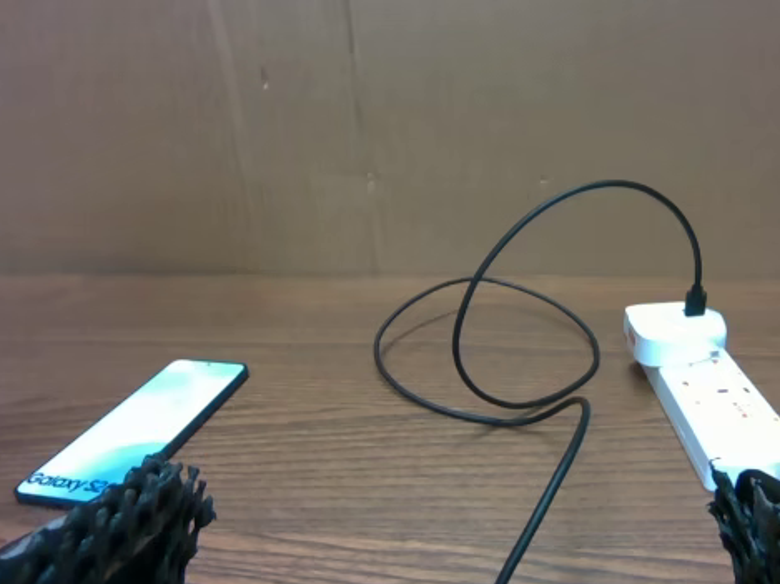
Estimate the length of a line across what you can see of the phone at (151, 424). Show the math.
Real size ~ 15.6 cm
Opposite edges: (51, 504), (229, 362)
Apparent size = sqrt((229 - 51)**2 + (504 - 362)**2) = 228 px
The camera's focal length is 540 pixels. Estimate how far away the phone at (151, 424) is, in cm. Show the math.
Distance = focal length * real size / apparent size = 540 * 15.6 / 228 = 36.9 cm
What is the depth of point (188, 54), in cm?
56.4
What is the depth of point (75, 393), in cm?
44.7
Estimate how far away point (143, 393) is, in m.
0.43
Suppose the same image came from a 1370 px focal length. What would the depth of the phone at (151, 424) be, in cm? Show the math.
Distance = focal length * real size / apparent size = 1370 * 15.6 / 228 = 93.7 cm
